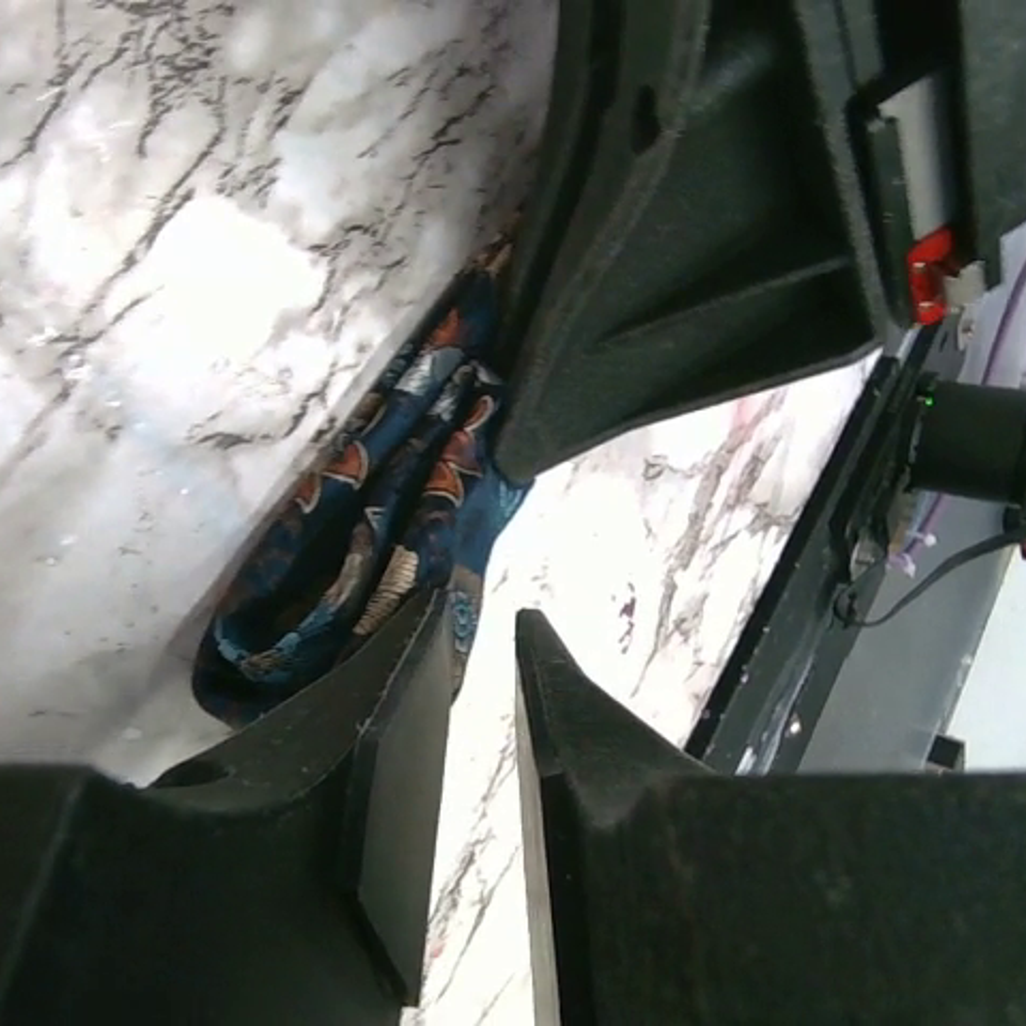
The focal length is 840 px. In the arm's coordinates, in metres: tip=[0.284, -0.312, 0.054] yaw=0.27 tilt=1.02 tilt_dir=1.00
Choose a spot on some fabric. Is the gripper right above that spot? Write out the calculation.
Fabric: at (400, 518)
Spot straight below the gripper: (335, 585)
Error right in the image ≈ 0.005 m
Error up in the image ≈ 0.016 m
Image right, in the arm's axes = (cos(yaw), sin(yaw)) = (cos(0.27), sin(0.27)) = (0.964, 0.267)
Image up, in the arm's axes = (-sin(yaw), cos(yaw)) = (-0.267, 0.964)
Move = error right × image right + error up × image up = 0.005 × (0.964, 0.267) + 0.016 × (-0.267, 0.964) = (0.001, 0.017) m
Goal = tip + move = (0.284, -0.312) + (0.001, 0.017) = (0.285, -0.295) m
Length of the move = √(0.001² + 0.017²) = 0.017 m
Lined up (within 0.02 m)? 0.017 < 0.02, so yes
